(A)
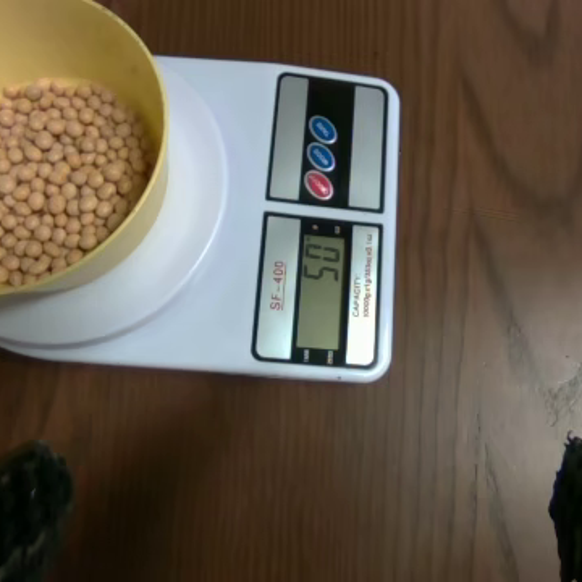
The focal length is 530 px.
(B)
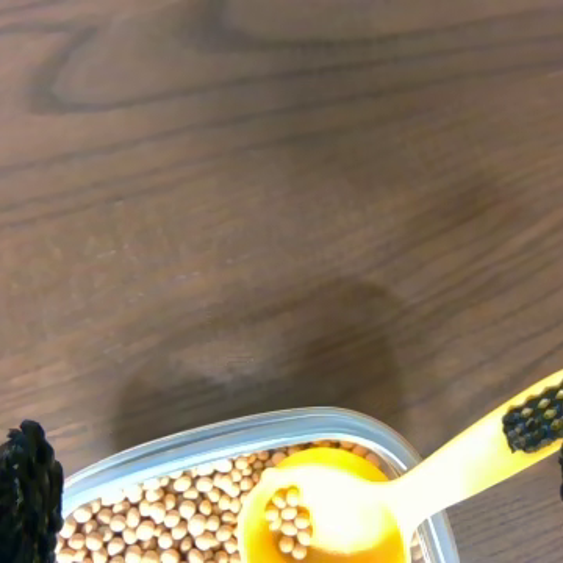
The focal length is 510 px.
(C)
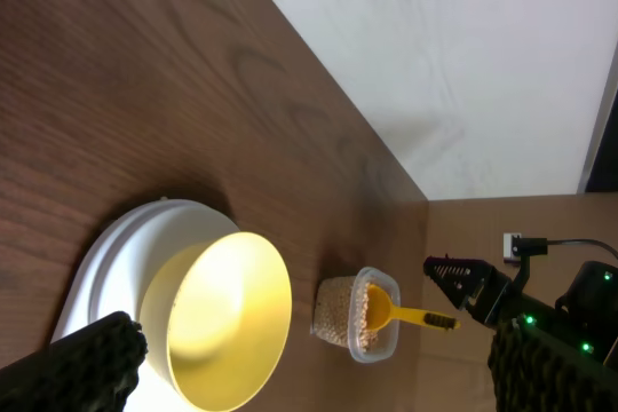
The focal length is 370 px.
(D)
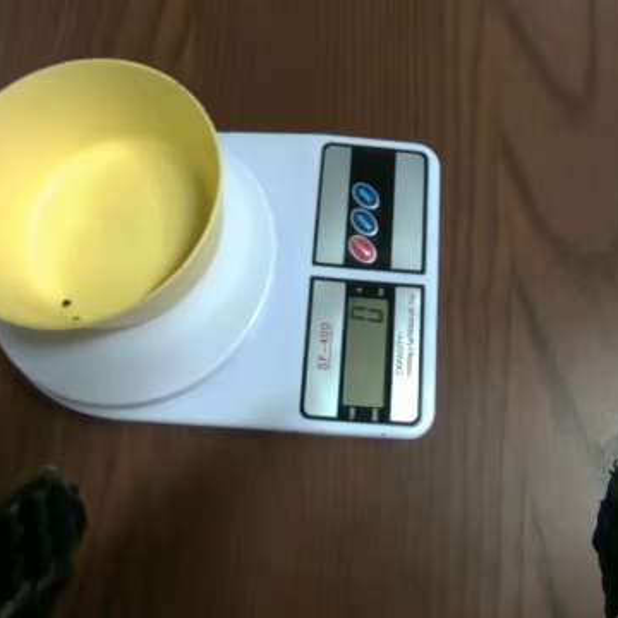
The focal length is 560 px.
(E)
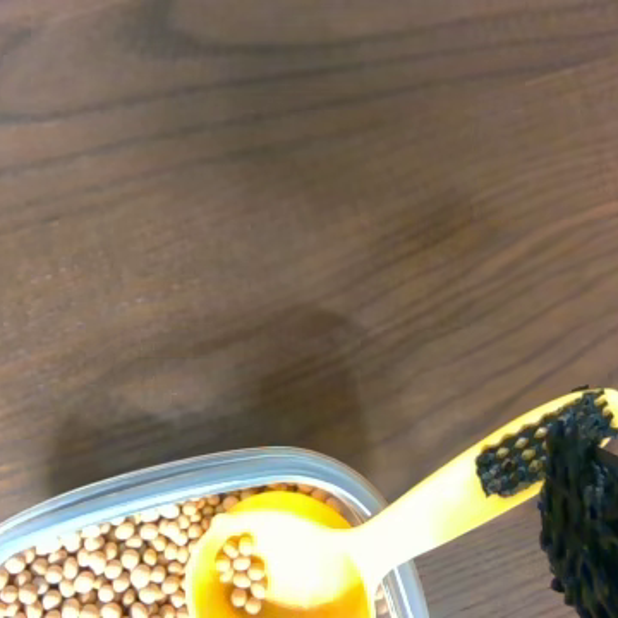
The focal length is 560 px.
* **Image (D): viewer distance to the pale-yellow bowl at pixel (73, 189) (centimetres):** 27
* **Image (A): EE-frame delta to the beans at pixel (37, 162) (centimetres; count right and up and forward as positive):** -12, 2, 15
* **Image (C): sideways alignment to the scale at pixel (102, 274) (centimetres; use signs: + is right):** -14
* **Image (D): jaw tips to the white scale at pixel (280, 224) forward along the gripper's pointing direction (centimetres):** 20
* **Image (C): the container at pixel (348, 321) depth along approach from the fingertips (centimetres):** 27
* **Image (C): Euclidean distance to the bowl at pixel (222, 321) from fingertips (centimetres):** 23
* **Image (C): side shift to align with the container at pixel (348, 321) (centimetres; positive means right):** 3
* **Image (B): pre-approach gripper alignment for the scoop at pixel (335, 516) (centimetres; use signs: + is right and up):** 2, -8
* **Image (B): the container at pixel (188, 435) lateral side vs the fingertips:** left
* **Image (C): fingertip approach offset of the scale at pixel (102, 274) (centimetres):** 12
